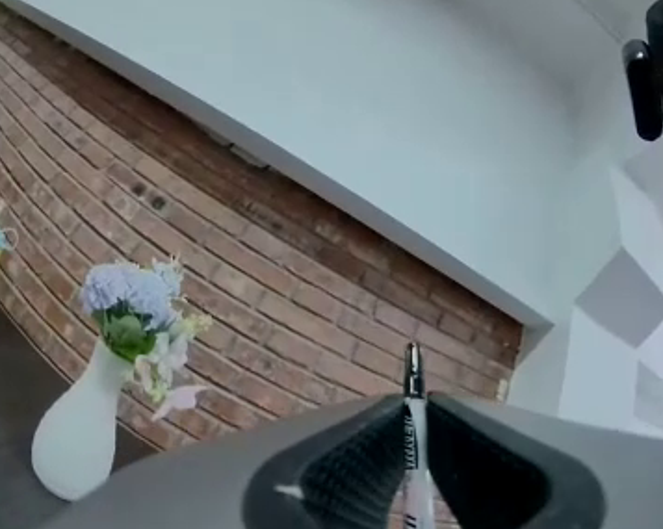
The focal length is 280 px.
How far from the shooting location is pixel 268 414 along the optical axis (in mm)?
576

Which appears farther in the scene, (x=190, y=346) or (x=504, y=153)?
(x=504, y=153)

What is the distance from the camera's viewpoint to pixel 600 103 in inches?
36.36

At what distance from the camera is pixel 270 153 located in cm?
67.1

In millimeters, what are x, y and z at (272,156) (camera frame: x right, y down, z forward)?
(-152, -259, 679)

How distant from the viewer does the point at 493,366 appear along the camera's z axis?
0.692 m

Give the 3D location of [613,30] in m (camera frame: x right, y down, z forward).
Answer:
(1.471, -1.388, 0.766)

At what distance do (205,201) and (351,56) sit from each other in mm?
628

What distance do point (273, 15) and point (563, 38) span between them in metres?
1.622

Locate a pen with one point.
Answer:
[411, 502]

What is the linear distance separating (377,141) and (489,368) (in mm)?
710

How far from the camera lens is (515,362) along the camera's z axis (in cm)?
70.5

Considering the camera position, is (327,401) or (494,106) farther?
(494,106)

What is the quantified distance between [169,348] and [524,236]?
0.870m

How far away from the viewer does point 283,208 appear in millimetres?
733

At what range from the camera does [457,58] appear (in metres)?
0.955

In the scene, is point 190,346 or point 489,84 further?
point 489,84

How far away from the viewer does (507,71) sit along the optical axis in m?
1.050
